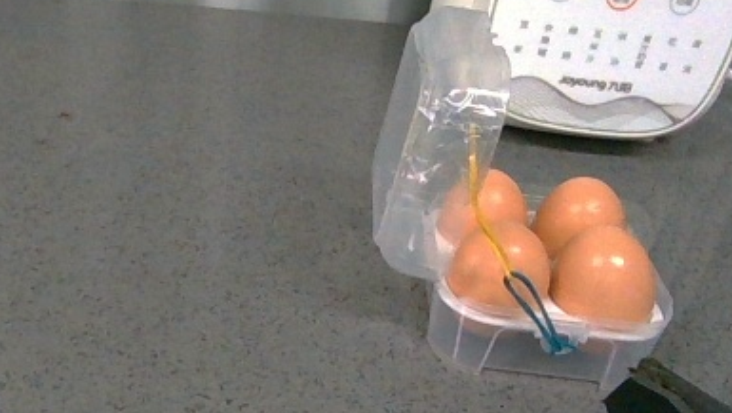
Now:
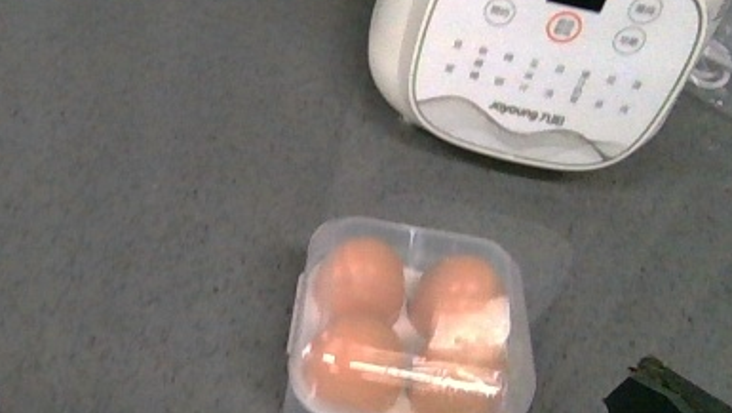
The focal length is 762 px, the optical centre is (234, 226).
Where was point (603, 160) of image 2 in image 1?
[673, 123]
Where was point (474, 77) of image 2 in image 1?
[542, 54]
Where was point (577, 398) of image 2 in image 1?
[706, 317]
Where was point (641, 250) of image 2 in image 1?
[727, 202]
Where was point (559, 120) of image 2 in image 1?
[627, 87]
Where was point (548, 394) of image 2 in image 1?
[677, 317]
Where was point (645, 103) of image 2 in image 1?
[706, 61]
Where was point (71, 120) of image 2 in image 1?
[162, 133]
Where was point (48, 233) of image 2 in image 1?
[164, 216]
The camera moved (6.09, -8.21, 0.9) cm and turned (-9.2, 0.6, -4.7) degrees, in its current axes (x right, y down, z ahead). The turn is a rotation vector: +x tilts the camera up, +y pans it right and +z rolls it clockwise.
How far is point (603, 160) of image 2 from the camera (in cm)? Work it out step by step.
In image 1: (673, 123)
Lens distortion: small
With the camera's turn undone = (673, 123) rotated by (9.2, -0.6, 4.7) degrees = (688, 33)
Disparity in y = 33 - 160 = -127 px
Pixels from centre = 33 - 226 = -193 px
Depth = (focal length × move down - pixels from centre × move ahead) / disparity = (762 × (-8.21) - (-193) × 0.9) / (-127) = (-6256.02 - (-173.7)) / (-127) = -6082.32 / (-127) = 47.9 cm
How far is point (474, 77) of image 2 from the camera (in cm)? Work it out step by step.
In image 1: (542, 54)
Lens distortion: small
With the camera's turn undone = (542, 54) rotated by (9.2, -0.6, 4.7) degrees = (566, -52)
Disparity in y = -52 - 77 = -129 px
Pixels from centre = -52 - 226 = -278 px
Depth = (focal length × move down - pixels from centre × move ahead) / disparity = (762 × (-8.21) - (-278) × 0.9) / (-129) = (-6256.02 - (-250.2)) / (-129) = -6005.82 / (-129) = 46.6 cm
